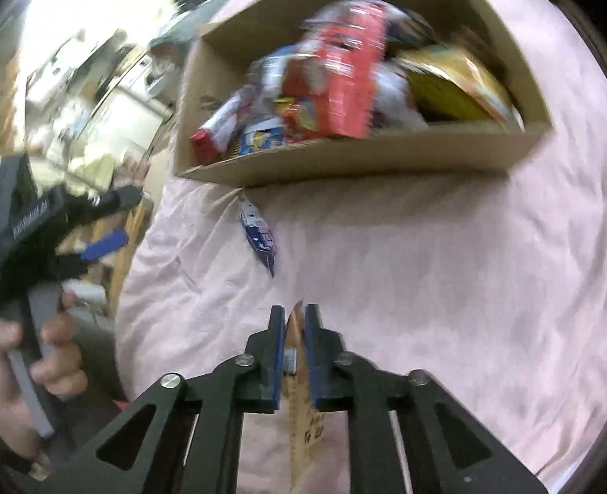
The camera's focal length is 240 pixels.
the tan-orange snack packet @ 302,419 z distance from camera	90 millimeters
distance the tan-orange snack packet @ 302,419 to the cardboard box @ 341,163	149 millimeters
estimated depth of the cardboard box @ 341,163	152 millimeters
